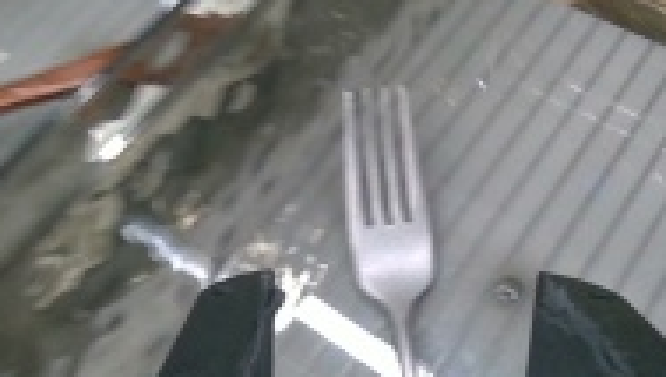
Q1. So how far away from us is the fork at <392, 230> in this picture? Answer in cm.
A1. About 23.2 cm.

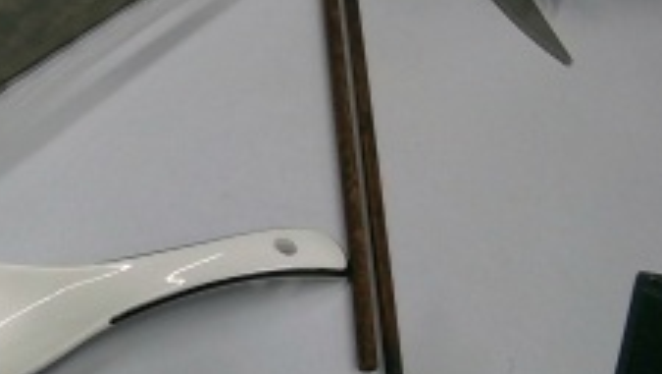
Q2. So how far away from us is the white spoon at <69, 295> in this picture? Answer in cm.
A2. About 14.8 cm.

